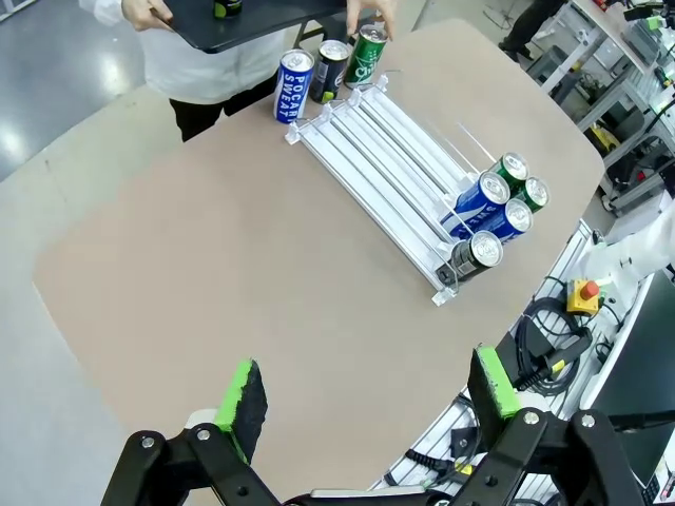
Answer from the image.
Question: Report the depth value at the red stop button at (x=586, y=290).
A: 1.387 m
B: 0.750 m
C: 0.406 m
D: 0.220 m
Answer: B

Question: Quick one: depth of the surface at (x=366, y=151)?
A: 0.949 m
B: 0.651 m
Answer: B

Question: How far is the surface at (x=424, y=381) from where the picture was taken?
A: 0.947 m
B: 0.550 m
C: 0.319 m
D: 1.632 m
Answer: B

